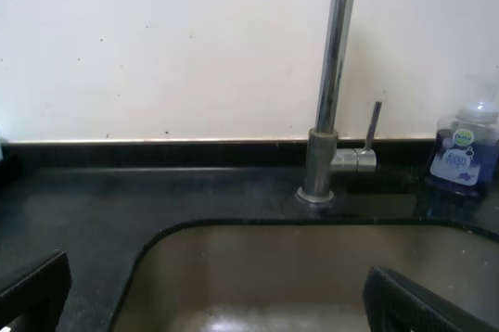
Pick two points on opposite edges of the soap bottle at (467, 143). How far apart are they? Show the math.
Physical size ≈ 16.9 cm
Opposite edges: (448, 189), (496, 77)
Apparent size = √((496 - 448)² + (189 - 77)²) = 122 px
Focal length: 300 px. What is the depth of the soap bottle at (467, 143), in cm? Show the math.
Depth = focal length × physical size / apparent size = 300 × 16.9 / 122 = 41.6 cm
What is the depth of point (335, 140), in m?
0.408
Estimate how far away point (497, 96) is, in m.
0.505
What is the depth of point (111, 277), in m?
0.317
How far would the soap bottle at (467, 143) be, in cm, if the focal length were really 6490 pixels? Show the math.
Depth = focal length × physical size / apparent size = 6490 × 16.9 / 122 = 899.0 cm
